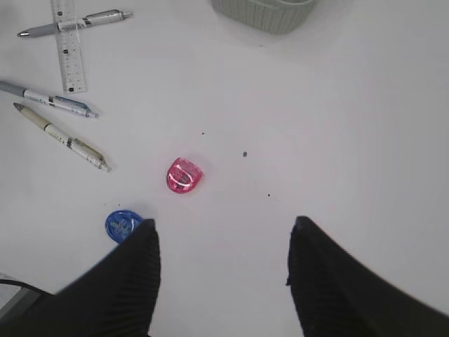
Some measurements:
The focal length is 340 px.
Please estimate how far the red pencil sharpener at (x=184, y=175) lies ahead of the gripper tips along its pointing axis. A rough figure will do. 10 in.
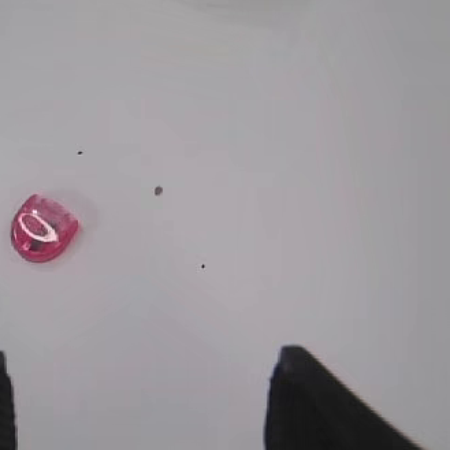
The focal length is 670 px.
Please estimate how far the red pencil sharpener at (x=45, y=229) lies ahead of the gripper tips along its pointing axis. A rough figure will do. 11 in.
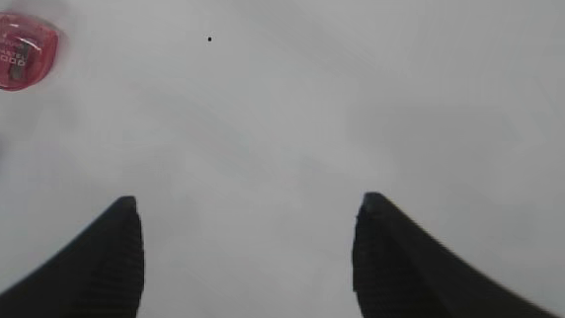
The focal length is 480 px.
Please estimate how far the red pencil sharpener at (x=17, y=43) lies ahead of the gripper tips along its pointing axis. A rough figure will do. 6 in.
